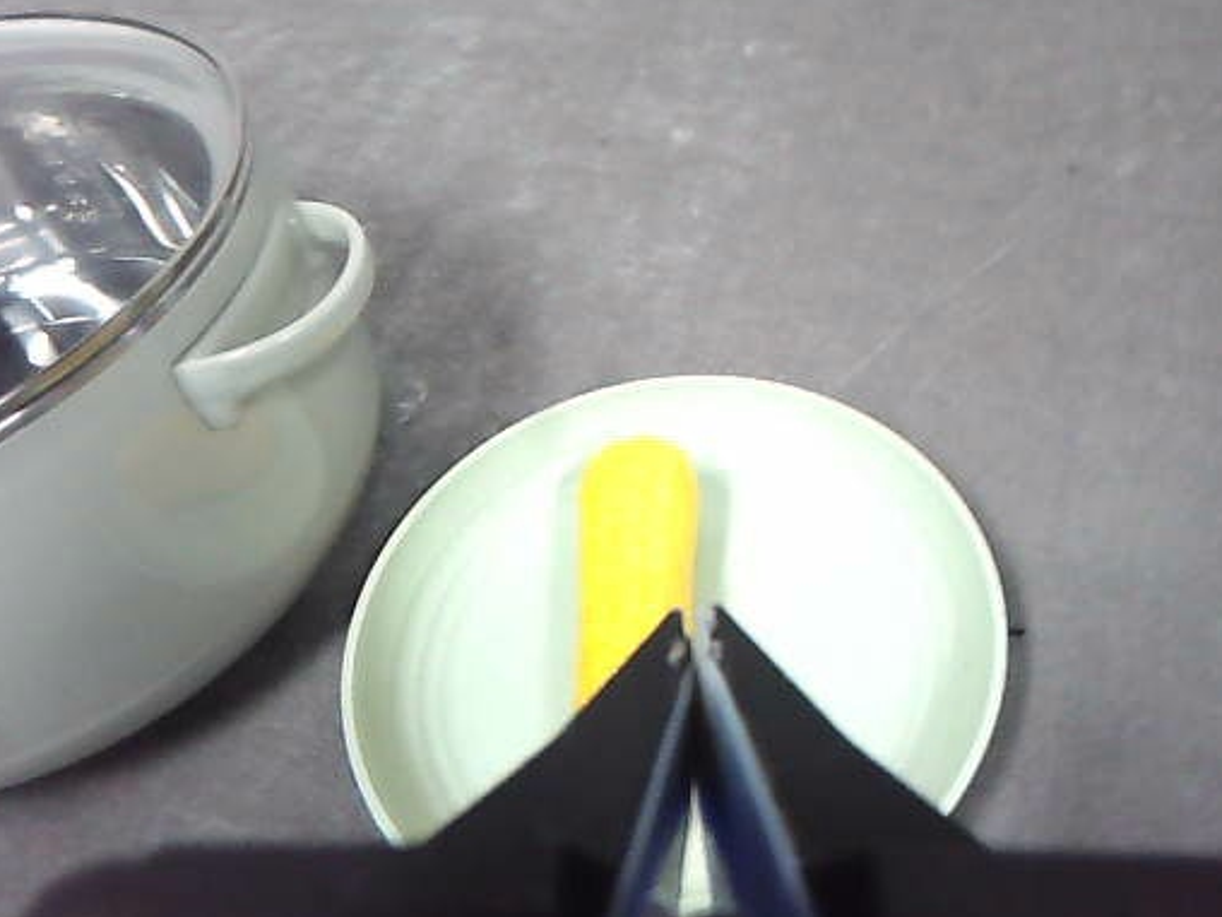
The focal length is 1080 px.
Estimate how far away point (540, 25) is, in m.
0.639
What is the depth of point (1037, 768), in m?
0.315
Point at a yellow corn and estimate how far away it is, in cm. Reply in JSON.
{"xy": [638, 480], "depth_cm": 34.9}
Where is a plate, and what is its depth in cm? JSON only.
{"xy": [840, 549], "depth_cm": 36.5}
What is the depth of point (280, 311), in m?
0.315
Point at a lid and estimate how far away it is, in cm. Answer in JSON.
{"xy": [78, 143], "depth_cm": 39.2}
